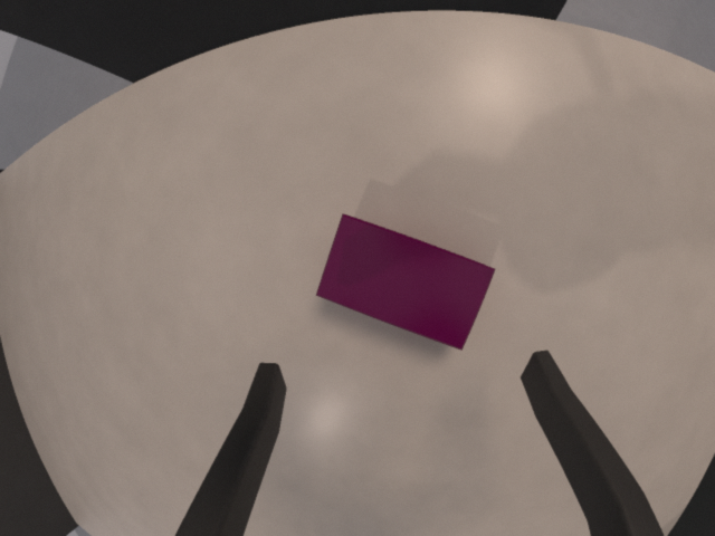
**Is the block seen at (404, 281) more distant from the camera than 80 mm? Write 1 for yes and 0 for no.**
1

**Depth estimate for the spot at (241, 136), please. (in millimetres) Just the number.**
188

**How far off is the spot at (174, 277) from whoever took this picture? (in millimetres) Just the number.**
209

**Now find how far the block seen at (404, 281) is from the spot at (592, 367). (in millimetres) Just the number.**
140

